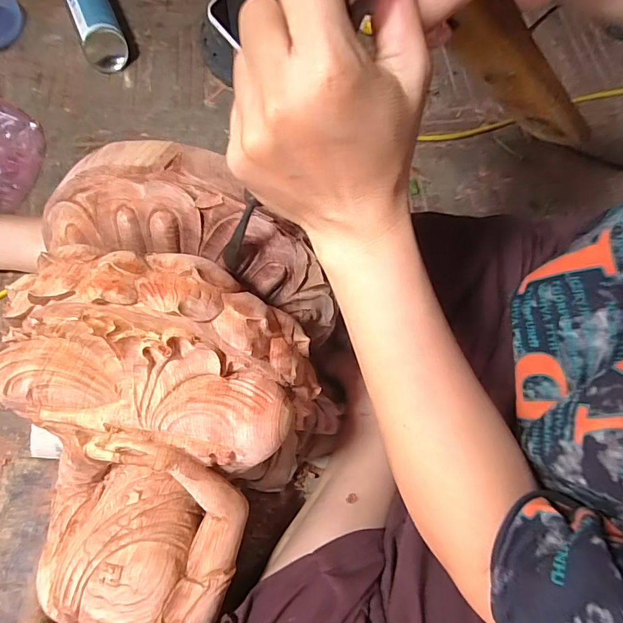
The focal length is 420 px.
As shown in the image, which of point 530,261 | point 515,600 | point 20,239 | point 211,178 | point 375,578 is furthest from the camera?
point 20,239

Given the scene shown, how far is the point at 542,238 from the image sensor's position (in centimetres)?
40.9

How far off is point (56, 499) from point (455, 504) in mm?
296

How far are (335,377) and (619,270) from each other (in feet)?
0.87

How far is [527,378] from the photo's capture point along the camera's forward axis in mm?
297

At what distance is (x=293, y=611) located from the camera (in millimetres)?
283

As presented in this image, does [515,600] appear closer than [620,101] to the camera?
Yes

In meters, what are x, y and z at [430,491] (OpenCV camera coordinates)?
(0.064, 0.099, 0.233)

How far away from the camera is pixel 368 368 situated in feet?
0.78

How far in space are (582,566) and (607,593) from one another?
0.01 metres

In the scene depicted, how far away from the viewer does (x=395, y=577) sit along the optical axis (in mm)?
309

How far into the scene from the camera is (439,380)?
0.23 meters

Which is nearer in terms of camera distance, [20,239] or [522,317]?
[522,317]

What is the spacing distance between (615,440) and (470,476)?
6.4cm

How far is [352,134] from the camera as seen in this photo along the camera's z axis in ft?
0.59

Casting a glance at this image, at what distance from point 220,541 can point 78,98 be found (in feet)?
2.18

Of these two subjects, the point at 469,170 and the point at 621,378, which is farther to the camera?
the point at 469,170

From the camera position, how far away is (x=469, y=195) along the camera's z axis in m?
0.63

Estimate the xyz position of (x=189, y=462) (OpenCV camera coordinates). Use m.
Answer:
(-0.085, 0.105, 0.278)

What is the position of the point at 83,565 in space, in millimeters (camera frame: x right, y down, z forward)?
(-157, 175, 261)

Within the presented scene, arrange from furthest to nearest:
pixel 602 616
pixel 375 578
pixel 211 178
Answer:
pixel 375 578
pixel 211 178
pixel 602 616

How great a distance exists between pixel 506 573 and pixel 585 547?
0.04 m

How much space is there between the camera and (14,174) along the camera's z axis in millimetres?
567
